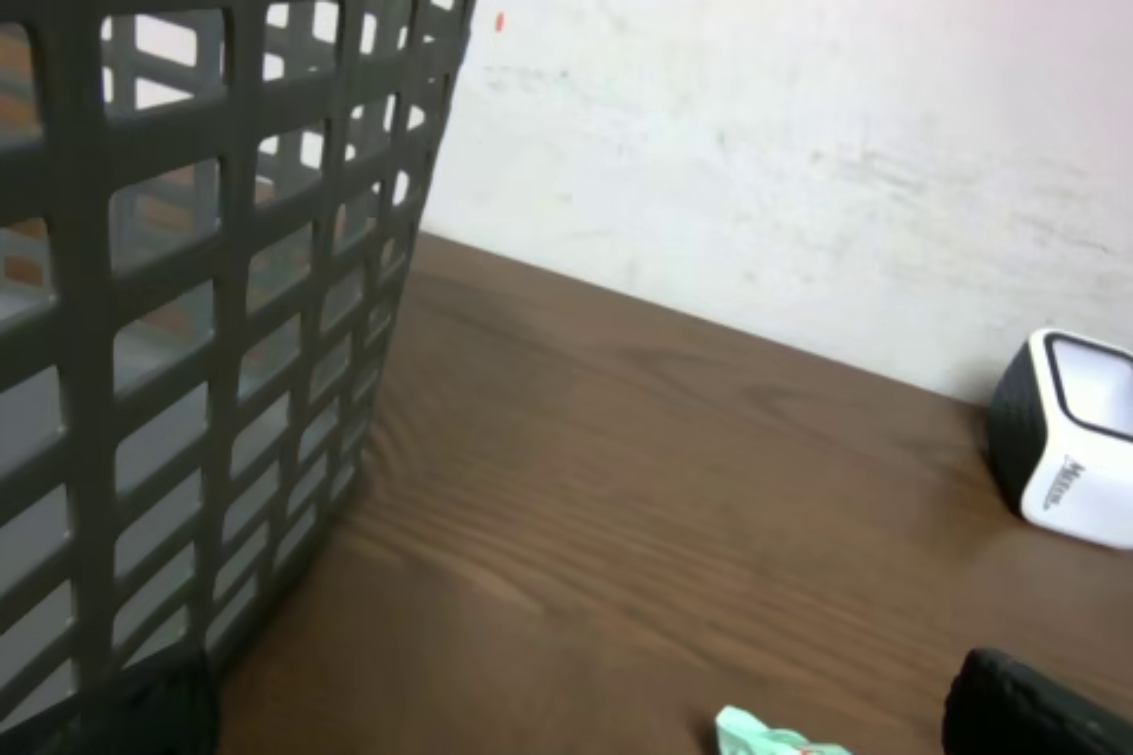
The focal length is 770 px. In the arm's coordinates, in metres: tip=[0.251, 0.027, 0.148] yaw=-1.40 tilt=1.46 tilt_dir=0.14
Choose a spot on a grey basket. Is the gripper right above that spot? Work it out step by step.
Grey basket: at (124, 166)
Going straight down, the gripper lands: below the image
Offset right in the image ≈ -0.072 m
Offset up in the image ≈ 0.043 m
Image right, in the arm's axes = (cos(yaw), sin(yaw)) = (cos(-1.40), sin(-1.40)) = (0.170, -0.985)
Image up, in the arm's axes = (-sin(yaw), cos(yaw)) = (0.985, 0.170)
Move = offset right · image right + offset up · image up = -0.072 · (0.170, -0.985) + 0.043 · (0.985, 0.170) = (0.030, 0.078) m
New position = tip + move = (0.251, 0.027) + (0.030, 0.078) = (0.281, 0.105) m
Distance to move = √(0.030² + 0.078²) = 0.084 m
Lined up (within 0.02 m)? 0.084 ≥ 0.02, so no
